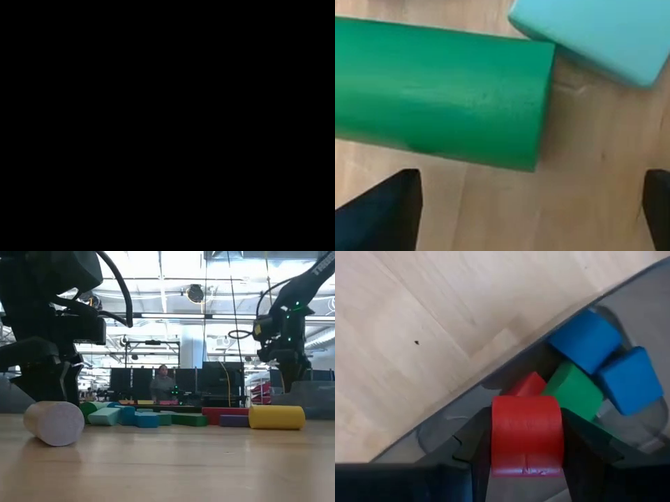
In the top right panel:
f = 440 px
Between pixel (366, 118) and the green cylinder @ (408, 92), the distance is 1 centimeter.
Between pixel (668, 15) and pixel (405, 15), the distance is 7 centimeters.
Between pixel (462, 44) and pixel (457, 86), the distance is 1 centimeter.
Between pixel (421, 96) and pixel (562, 68), the distance is 4 centimeters.
Relative to the camera, the green cylinder @ (408, 92) sits at a depth of 9 centimeters.
The difference in camera distance, pixel (562, 68) minus pixel (421, 96), is 2 centimeters.
The range offset of pixel (405, 15) beyond pixel (462, 44) is 3 centimeters.
From the viewpoint of this photo, pixel (457, 86) is 9 centimeters away.
